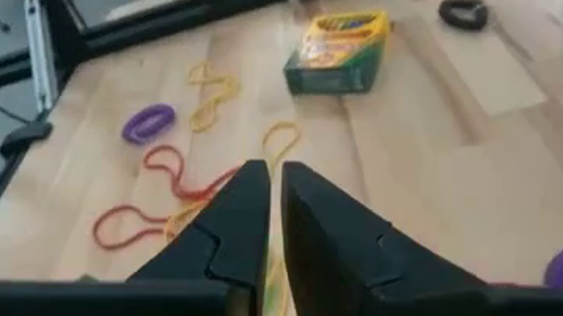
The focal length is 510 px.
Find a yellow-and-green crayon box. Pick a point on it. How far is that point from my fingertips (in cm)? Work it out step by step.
Where the fingertips would meet: at (282, 179), depth ~ 10.9 cm
Yellow-and-green crayon box: at (334, 65), depth ~ 42.7 cm
Ahead = object depth - fingertip depth = 42.7 - 10.9 = 31.8 cm
Right of the fingertips ~ 7.4 cm
Down from the fingertips ~ -4.1 cm
Distance = sqrt(ahead**2 + right**2 + down**2) = sqrt(31.8**2 + 7.4**2 + (-4.1)**2) = 32.9 cm
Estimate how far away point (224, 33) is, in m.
0.625
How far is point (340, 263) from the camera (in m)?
0.068
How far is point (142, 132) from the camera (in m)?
0.487
